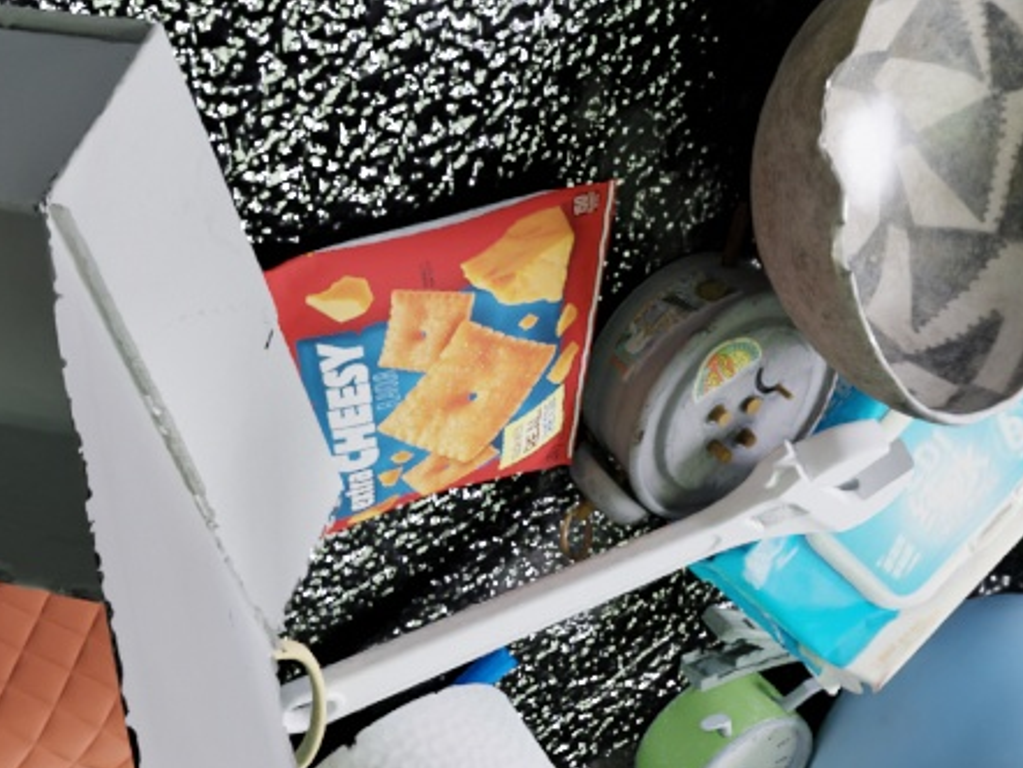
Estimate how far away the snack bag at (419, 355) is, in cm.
73.7
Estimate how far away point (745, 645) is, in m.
0.99
